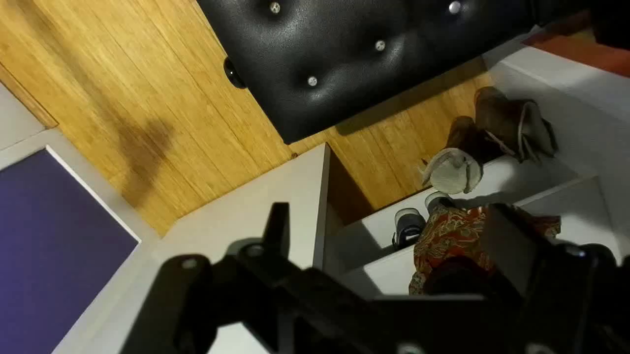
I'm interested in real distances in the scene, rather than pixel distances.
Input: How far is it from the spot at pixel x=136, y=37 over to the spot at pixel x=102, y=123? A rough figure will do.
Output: 0.3 metres
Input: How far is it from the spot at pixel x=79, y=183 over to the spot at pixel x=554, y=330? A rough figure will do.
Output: 1.4 metres
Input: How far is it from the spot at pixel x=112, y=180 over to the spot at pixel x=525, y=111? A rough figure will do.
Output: 1.3 metres
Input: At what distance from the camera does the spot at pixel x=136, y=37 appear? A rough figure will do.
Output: 1.1 metres
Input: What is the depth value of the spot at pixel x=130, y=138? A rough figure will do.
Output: 1.2 metres
